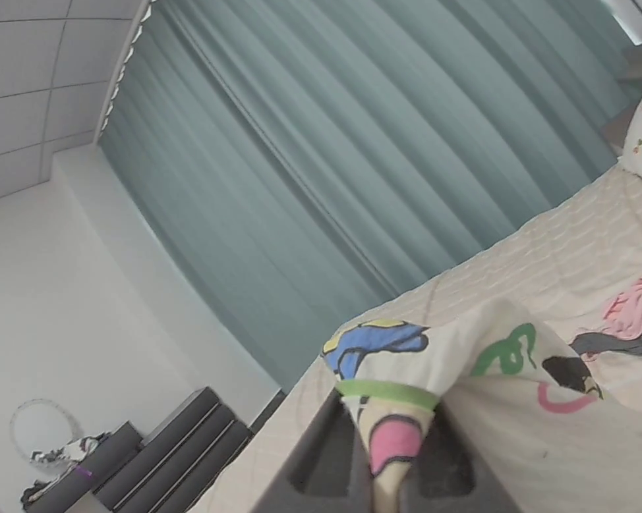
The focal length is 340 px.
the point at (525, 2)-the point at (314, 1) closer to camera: The point at (525, 2).
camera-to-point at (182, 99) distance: 211 cm.
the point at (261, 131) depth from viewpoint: 189 cm.
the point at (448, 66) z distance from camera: 125 cm.
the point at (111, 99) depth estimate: 254 cm.
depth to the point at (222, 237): 248 cm.
